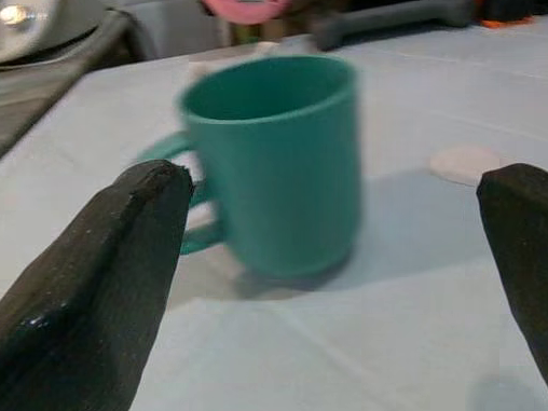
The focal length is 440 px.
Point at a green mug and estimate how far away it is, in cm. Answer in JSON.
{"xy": [272, 121], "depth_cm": 16.0}
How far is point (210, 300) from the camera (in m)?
0.21
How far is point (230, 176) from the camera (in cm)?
17.8
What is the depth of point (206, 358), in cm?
18.7
